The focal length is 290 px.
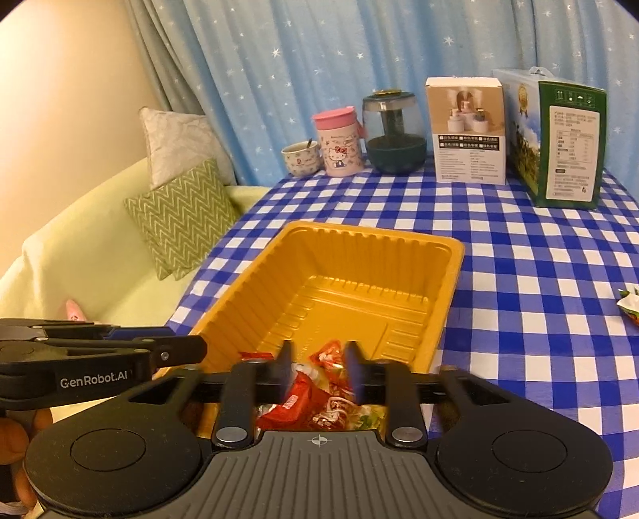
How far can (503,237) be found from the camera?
0.353 metres

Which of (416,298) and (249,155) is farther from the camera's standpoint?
(249,155)

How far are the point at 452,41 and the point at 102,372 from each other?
2.971 feet

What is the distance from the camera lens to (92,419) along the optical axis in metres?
0.049

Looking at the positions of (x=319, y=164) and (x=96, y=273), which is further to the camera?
(x=96, y=273)

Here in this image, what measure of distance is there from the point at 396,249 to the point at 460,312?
0.096 meters

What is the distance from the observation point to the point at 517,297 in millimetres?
278

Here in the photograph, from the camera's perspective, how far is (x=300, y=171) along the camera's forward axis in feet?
2.212

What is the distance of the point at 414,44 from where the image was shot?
0.616 metres

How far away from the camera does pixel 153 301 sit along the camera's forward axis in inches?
40.86

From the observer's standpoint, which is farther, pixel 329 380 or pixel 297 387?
pixel 329 380

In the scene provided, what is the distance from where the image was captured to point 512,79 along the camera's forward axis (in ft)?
1.217

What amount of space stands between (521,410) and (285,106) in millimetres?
1102

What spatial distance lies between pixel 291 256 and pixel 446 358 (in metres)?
0.215

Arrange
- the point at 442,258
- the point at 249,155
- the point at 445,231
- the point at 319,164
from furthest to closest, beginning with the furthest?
the point at 249,155 → the point at 319,164 → the point at 445,231 → the point at 442,258

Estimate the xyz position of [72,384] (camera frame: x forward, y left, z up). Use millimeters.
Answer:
(82, 100, -48)

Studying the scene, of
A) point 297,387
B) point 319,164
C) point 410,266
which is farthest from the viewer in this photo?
point 319,164

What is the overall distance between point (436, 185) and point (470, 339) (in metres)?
0.337

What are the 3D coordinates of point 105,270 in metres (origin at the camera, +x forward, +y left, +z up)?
(1.026, 0.898, -0.031)

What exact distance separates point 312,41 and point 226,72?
1.480 feet

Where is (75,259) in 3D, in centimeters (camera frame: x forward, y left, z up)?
(91.5, 98.3, 1.8)

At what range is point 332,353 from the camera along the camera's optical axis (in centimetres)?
26.9

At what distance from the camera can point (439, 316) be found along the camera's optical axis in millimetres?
218
